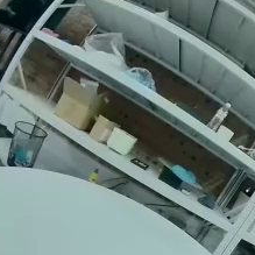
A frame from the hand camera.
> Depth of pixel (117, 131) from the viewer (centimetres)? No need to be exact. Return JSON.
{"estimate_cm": 115}
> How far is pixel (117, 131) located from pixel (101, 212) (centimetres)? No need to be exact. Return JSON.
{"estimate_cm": 83}
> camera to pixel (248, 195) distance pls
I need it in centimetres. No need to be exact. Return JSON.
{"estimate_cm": 111}
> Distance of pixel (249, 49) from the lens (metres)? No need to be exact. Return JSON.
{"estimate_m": 1.22}
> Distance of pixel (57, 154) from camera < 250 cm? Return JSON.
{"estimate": true}
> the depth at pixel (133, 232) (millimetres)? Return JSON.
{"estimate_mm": 307}
